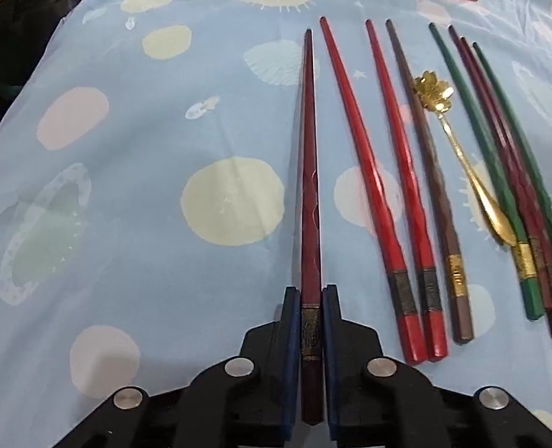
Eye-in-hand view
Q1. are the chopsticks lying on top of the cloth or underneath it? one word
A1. top

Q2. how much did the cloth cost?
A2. can't tell from the photo

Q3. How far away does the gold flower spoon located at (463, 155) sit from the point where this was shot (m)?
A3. around 0.183 m

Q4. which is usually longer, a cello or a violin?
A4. a cello is usually much longer than a violin.

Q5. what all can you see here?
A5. there are several chopsticks in red, brown, maroon and green, a gold spoon, a blue patterned cloth and black gripper fingers.

